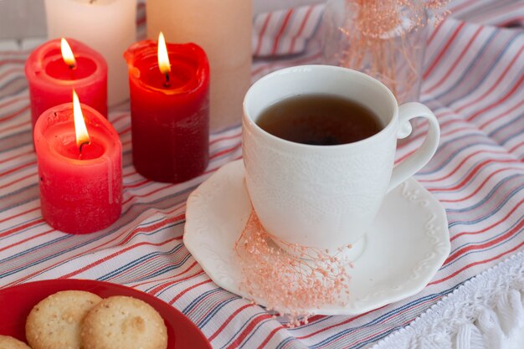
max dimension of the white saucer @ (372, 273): 16 cm
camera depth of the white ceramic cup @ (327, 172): 65 cm
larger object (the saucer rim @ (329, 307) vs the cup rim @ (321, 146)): the saucer rim
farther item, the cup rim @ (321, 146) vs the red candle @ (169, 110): the red candle
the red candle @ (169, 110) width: 5 cm
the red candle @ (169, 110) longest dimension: 9 cm
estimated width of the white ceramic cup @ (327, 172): 10 cm
